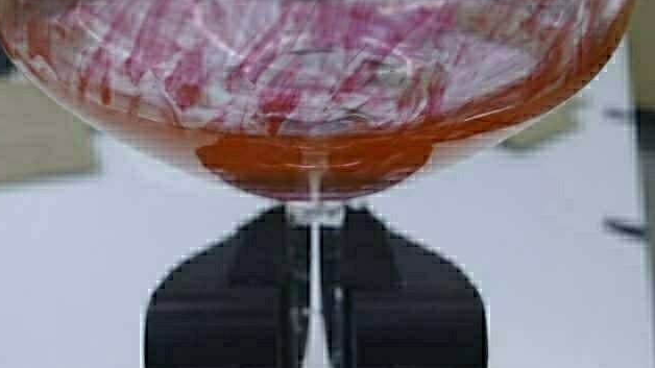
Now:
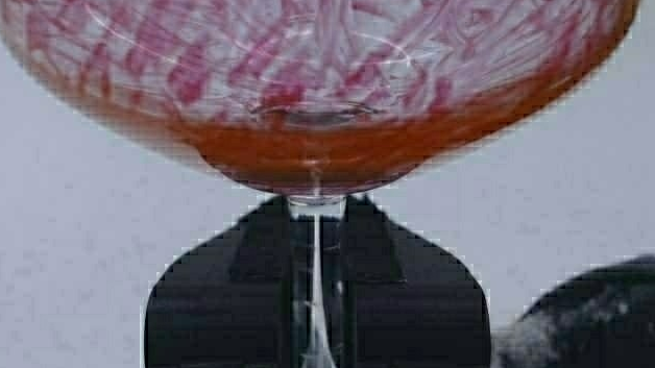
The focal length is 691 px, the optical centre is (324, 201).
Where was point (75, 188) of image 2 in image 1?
out of view
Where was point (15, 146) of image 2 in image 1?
out of view
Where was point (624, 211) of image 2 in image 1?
out of view
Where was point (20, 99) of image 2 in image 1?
[95, 361]
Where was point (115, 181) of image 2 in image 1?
out of view
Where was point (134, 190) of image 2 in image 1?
out of view
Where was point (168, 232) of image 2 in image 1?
out of view
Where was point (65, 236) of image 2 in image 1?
out of view
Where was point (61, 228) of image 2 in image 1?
out of view
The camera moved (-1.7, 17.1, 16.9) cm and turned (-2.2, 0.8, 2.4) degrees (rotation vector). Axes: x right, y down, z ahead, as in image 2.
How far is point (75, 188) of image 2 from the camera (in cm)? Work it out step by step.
Match in image 1: out of view, so can't triangulate
Depth by eye ≈ 30.2 cm
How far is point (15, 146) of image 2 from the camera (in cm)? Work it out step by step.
Match in image 1: out of view, so can't triangulate
Depth by eye ≈ 33.4 cm
